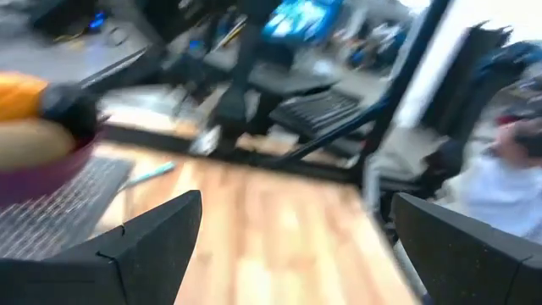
Query: How far left or right of the fingertips is the purple bowl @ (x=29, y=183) in inches?
Result: 8.6 in to the left
Query: After a 2.1 in push forward along its pointing axis, is the end effector still shy of the purple bowl?
Result: yep
